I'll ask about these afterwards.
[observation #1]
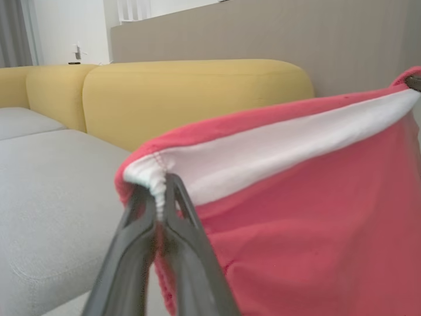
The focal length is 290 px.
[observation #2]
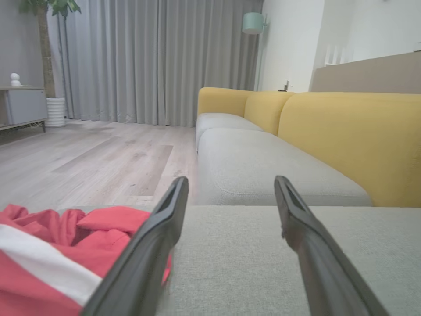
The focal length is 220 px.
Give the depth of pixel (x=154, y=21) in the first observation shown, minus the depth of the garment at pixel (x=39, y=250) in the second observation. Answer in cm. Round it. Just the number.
124
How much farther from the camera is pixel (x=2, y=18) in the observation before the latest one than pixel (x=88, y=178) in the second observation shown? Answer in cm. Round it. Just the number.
126
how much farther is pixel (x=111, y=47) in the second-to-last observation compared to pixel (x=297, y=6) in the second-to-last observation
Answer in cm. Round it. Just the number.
83
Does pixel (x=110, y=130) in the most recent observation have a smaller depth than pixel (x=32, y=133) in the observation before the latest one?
no
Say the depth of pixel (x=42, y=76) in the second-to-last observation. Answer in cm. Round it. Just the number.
191
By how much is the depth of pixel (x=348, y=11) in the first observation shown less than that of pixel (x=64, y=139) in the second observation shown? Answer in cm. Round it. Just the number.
152
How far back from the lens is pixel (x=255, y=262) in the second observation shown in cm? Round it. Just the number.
29
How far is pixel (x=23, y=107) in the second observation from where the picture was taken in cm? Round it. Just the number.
223
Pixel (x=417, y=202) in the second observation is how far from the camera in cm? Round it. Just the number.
61
